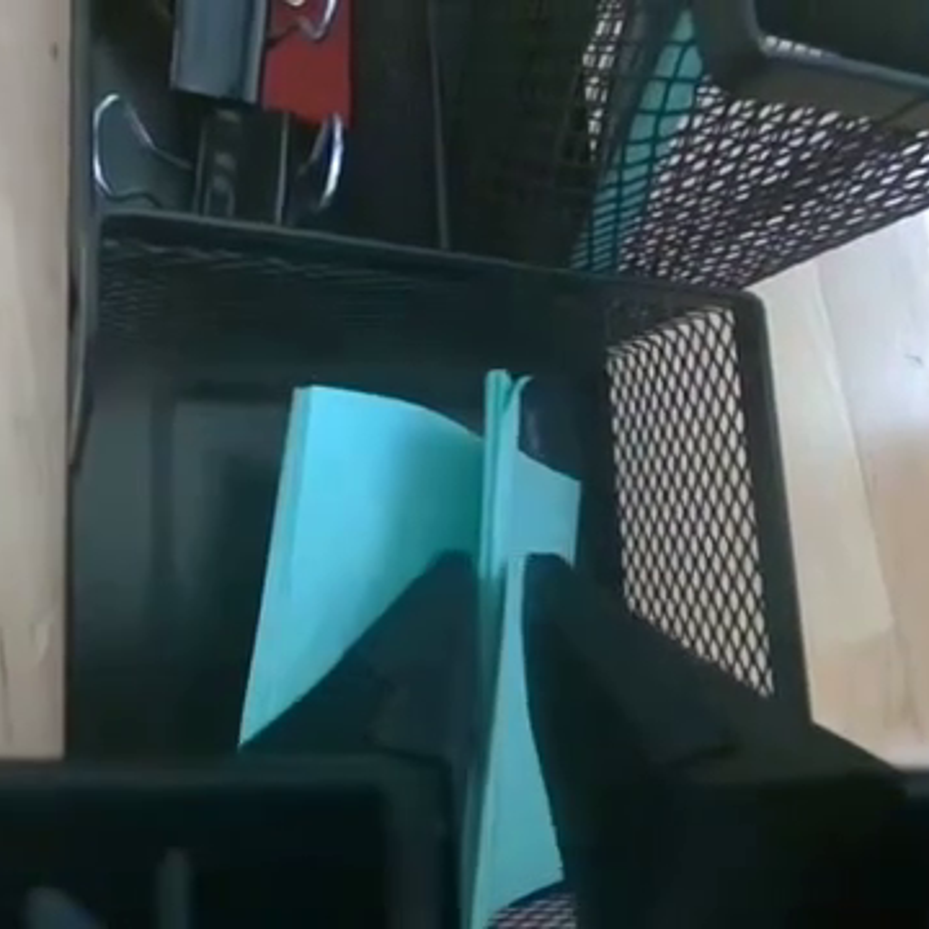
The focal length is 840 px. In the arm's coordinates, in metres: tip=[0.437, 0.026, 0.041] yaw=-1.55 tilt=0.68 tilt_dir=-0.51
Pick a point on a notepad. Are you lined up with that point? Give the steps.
Notepad: at (372, 558)
Spot straight below the gripper: (382, 615)
Error right in the image ≈ -0.016 m
Error up in the image ≈ 0.006 m
Image right, in the arm's axes = (cos(yaw), sin(yaw)) = (cos(-1.55), sin(-1.55)) = (0.021, -1.000)
Image up, in the arm's axes = (-sin(yaw), cos(yaw)) = (1.000, 0.021)
Move = error right × image right + error up × image up = -0.016 × (0.021, -1.000) + 0.006 × (1.000, 0.021) = (0.006, 0.016) m
New position = tip + move = (0.437, 0.026) + (0.006, 0.016) = (0.443, 0.042) m
Distance to move = √(0.006² + 0.016²) = 0.017 m
Lined up (within 0.02 m)? 0.017 < 0.02, so yes
